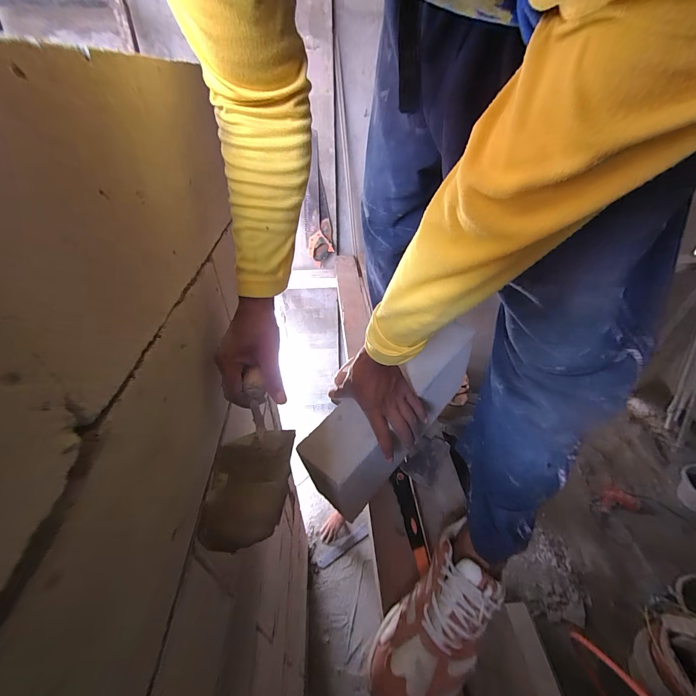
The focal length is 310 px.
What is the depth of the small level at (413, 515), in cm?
59.5
